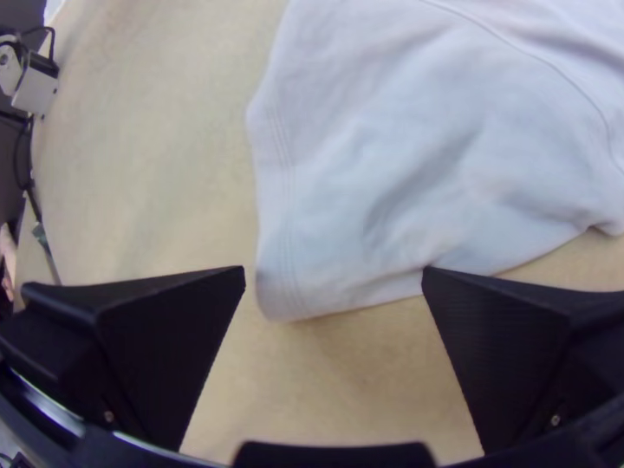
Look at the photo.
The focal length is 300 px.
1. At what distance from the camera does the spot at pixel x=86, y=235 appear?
The camera is 19 centimeters from the spot at pixel x=86, y=235.
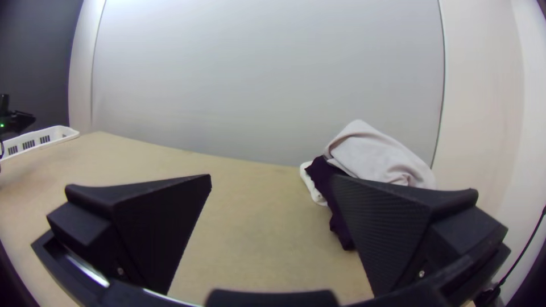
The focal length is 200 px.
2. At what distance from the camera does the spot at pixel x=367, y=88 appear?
The camera is 60 centimeters from the spot at pixel x=367, y=88.
